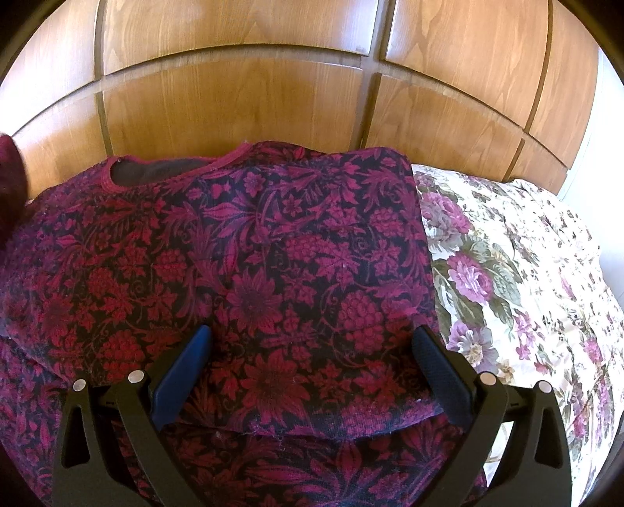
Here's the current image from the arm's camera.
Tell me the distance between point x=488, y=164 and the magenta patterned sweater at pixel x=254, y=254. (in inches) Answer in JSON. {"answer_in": 20.4}
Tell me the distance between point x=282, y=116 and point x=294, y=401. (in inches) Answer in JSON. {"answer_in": 12.6}
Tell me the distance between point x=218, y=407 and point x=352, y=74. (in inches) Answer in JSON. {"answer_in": 14.5}
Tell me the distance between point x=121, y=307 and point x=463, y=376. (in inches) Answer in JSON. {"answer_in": 6.6}
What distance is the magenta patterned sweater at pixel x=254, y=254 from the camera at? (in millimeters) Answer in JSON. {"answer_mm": 126}
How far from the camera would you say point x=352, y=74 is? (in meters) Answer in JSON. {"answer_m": 0.251}
